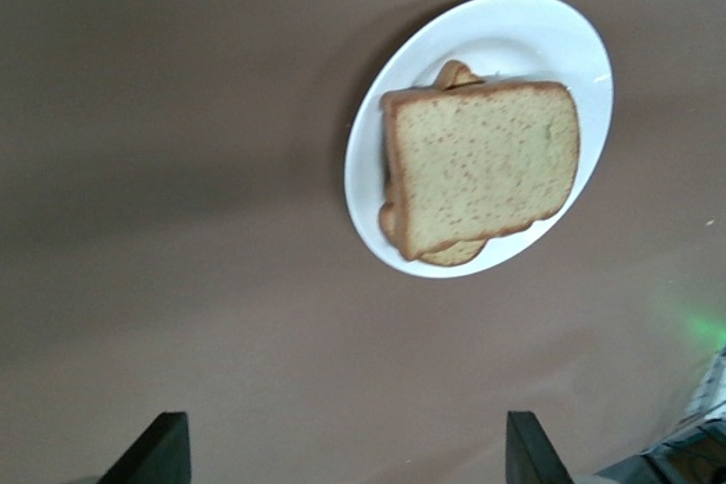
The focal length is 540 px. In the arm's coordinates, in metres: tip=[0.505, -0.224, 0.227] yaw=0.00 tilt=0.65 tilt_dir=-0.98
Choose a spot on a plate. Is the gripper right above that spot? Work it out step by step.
Plate: at (555, 21)
Going straight down, the gripper lands at: (221, 130)
Gap right in the picture ≈ 0.227 m
Gap up in the picture ≈ 0.044 m
Picture right, in the arm's axes = (cos(yaw), sin(yaw)) = (cos(0.00), sin(0.00)) = (1.000, 0.000)
Picture up, in the arm's axes = (-sin(yaw), cos(yaw)) = (0.000, 1.000)
Move = gap right × picture right + gap up × picture up = 0.227 × (1.000, 0.000) + 0.044 × (0.000, 1.000) = (0.227, 0.044) m
New position = tip + move = (0.505, -0.224) + (0.227, 0.044) = (0.732, -0.180) m
Distance to move = √(0.227² + 0.044²) = 0.231 m
Lined up (within 0.02 m)? 0.231 ≥ 0.02, so no
